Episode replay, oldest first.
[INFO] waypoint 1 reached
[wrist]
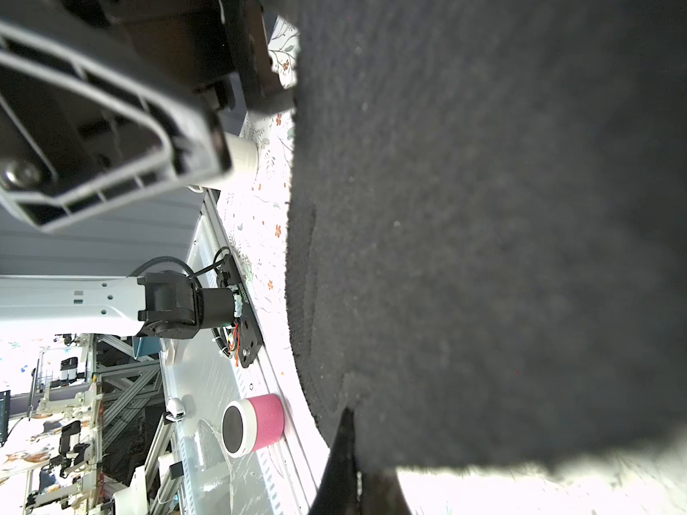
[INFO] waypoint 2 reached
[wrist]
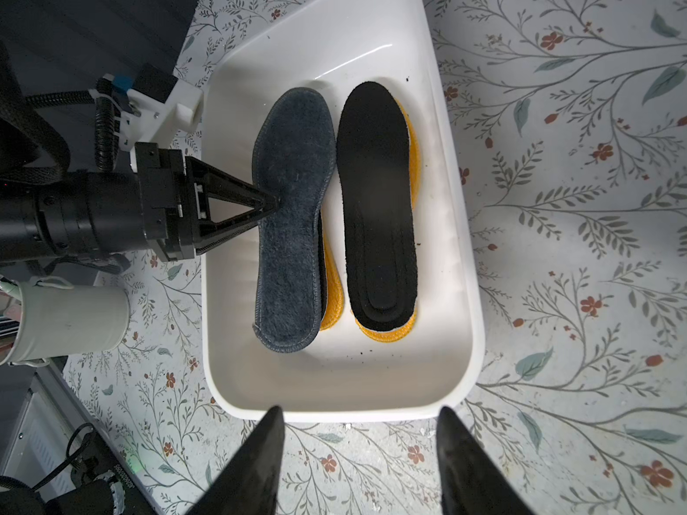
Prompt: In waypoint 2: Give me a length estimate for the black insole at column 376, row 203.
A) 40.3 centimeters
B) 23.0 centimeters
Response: B

